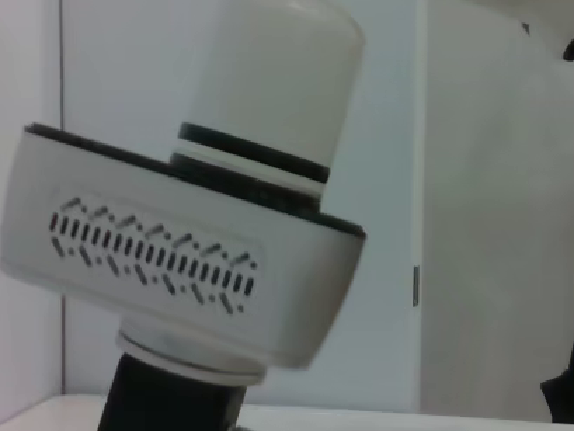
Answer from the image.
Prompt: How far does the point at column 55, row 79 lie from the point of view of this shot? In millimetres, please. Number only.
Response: 935

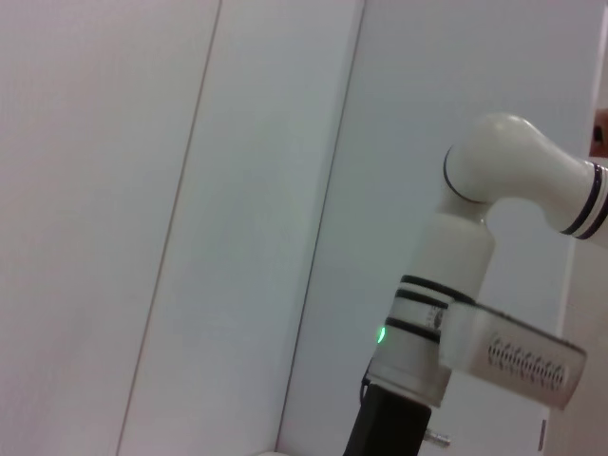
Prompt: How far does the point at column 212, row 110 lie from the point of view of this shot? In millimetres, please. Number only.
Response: 680

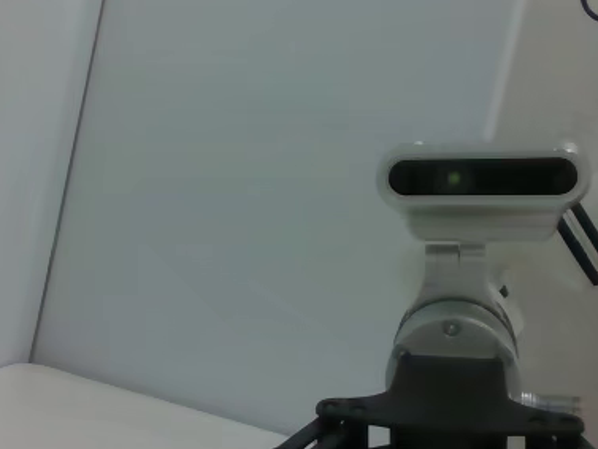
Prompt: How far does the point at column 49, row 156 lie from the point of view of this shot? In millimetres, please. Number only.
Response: 897

